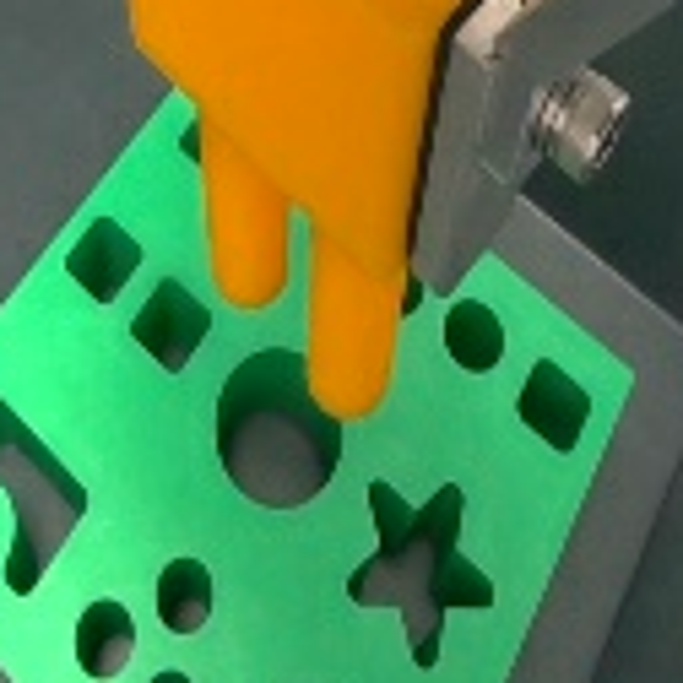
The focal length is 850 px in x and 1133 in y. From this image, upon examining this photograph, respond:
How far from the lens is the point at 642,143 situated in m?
0.410

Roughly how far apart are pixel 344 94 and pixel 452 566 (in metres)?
0.249

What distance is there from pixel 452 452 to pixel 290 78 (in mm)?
236

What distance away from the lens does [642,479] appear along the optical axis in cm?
41.9

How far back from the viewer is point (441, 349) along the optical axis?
37.3 cm

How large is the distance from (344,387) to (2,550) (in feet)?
0.604

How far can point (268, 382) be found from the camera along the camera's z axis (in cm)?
38.4

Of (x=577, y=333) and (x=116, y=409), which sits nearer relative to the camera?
(x=116, y=409)

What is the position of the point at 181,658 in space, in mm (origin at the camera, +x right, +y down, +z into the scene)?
(-59, 87, 315)

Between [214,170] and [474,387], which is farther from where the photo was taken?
[474,387]

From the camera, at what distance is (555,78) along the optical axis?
4.64 inches

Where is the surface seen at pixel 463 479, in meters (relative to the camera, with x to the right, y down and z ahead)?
(0.049, 0.041, 0.354)

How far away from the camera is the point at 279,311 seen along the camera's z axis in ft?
1.206

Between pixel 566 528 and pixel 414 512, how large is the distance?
6.1 centimetres

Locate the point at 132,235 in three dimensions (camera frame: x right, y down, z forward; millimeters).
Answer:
(-94, -36, 371)

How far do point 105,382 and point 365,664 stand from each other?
0.436 ft

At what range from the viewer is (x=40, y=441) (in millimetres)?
340

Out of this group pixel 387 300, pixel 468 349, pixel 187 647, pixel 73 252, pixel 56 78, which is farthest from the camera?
pixel 56 78

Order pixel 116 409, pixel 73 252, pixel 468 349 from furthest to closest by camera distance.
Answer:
pixel 468 349 → pixel 73 252 → pixel 116 409

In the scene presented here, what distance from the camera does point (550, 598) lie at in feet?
1.293

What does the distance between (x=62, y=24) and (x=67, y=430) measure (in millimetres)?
215

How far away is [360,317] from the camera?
0.592ft

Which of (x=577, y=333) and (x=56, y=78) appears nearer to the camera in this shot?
(x=577, y=333)
